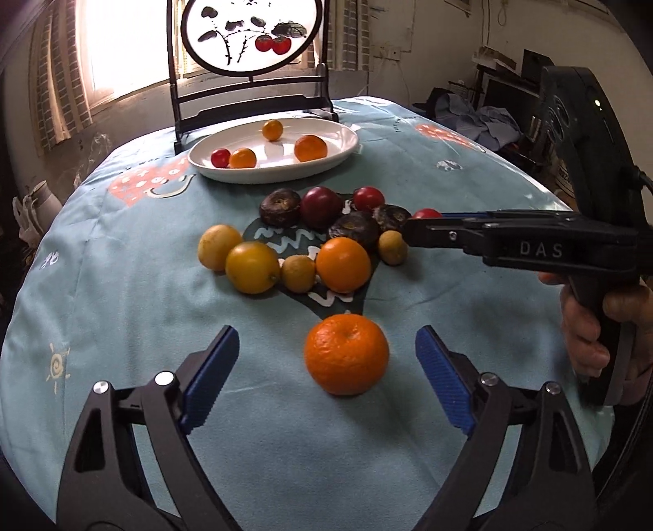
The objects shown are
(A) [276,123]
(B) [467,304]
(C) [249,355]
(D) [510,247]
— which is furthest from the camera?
(A) [276,123]

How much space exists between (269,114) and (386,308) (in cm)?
59.5

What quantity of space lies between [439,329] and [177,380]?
0.525ft

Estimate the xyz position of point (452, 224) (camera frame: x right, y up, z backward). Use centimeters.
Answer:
(7.4, 2.0, -13.3)

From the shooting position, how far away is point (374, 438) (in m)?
0.110

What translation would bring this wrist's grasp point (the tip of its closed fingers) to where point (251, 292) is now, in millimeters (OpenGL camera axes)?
(-52, 11, -39)

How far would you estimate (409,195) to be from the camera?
0.924 ft

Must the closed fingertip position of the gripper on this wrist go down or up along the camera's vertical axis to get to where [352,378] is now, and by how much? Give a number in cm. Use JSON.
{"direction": "down", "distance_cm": 2.2}

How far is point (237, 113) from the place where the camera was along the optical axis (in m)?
0.464

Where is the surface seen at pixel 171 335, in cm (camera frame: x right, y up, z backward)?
(-11.1, -5.4, -14.8)

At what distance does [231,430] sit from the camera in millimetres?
109

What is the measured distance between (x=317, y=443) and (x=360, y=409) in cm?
3.2

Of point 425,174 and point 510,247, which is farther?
point 425,174

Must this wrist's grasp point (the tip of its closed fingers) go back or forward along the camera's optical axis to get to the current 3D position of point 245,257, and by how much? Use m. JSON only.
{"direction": "forward", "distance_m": 0.033}

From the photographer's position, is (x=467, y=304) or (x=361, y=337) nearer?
(x=361, y=337)

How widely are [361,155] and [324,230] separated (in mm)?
191

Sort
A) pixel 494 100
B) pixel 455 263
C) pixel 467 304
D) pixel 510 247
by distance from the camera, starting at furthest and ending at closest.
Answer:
pixel 494 100 > pixel 455 263 > pixel 467 304 > pixel 510 247

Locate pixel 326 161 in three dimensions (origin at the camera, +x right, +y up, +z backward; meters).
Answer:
(0.000, 0.111, -0.271)

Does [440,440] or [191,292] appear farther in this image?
[191,292]

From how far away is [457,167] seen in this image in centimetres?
33.3

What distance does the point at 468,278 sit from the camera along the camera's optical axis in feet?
0.637

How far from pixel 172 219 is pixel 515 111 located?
5.627ft

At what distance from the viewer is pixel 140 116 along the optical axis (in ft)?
2.449

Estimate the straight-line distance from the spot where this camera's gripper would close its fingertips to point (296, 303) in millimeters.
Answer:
49

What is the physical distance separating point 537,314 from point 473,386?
17.0 centimetres

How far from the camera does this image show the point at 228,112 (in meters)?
0.454

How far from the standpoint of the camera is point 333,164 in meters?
0.288
